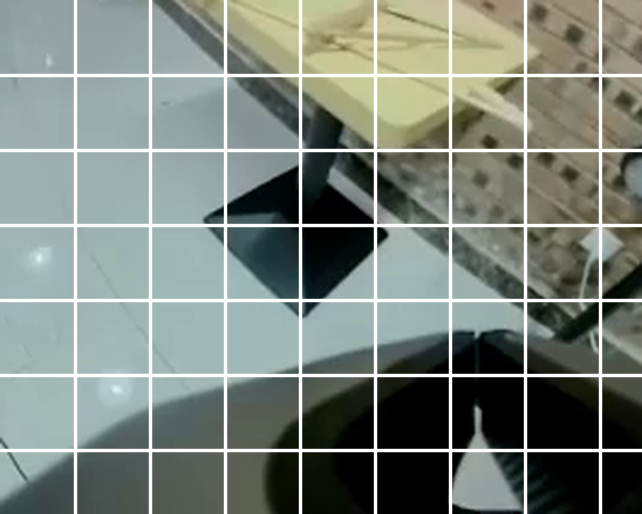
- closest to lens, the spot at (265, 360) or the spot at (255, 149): the spot at (265, 360)
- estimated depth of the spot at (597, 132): 60 cm
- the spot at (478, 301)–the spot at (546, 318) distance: 23 cm
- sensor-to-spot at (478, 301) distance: 105 cm
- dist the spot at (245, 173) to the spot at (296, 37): 84 cm
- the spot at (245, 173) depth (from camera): 119 cm
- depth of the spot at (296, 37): 37 cm
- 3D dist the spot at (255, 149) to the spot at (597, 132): 105 cm
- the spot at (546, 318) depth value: 101 cm
